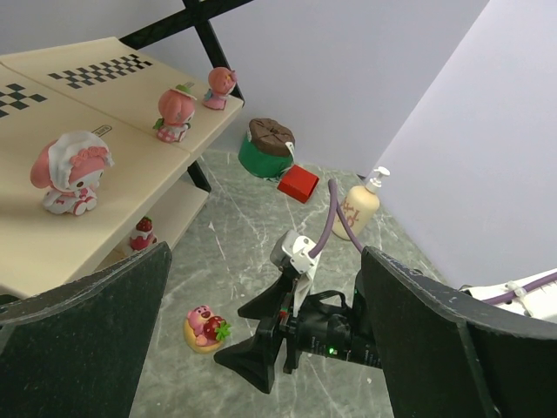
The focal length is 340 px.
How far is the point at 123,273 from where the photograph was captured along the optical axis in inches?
4.22

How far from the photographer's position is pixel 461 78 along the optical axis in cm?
92.0

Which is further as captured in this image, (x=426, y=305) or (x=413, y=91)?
(x=413, y=91)

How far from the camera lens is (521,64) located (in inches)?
31.35

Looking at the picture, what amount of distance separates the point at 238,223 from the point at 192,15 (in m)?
0.381

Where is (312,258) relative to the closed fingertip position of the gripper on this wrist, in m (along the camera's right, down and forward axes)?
(0.041, 0.030, 0.196)

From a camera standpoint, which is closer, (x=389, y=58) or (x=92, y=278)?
(x=92, y=278)

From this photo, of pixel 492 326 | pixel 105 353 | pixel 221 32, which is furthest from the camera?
pixel 221 32

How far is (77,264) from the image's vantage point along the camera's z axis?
230mm

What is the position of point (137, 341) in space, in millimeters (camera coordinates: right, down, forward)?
(-48, 45, 117)

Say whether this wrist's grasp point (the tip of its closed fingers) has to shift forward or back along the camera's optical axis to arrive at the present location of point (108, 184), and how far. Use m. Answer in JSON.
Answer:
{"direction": "forward", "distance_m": 0.150}

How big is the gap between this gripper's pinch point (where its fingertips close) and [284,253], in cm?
18.9

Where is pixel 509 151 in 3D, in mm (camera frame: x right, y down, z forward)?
(559, -143, 811)

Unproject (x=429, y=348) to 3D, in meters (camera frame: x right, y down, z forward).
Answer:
(0.036, 0.033, 0.080)

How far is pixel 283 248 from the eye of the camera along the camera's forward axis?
0.337 metres

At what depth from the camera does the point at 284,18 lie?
2.430 ft

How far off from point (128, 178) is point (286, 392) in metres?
0.357

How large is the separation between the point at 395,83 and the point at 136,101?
2.512 feet

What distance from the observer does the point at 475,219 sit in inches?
34.30

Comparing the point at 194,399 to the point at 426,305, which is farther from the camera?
the point at 194,399

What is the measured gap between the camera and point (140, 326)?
119 mm

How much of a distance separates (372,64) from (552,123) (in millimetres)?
430

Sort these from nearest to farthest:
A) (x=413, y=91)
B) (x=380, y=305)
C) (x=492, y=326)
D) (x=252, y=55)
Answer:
(x=492, y=326), (x=380, y=305), (x=252, y=55), (x=413, y=91)

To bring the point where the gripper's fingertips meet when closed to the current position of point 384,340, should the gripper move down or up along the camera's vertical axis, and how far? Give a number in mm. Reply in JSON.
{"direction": "down", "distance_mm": 26}

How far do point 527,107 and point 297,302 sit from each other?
0.778 meters

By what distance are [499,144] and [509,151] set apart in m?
0.031

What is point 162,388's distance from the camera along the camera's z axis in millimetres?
410
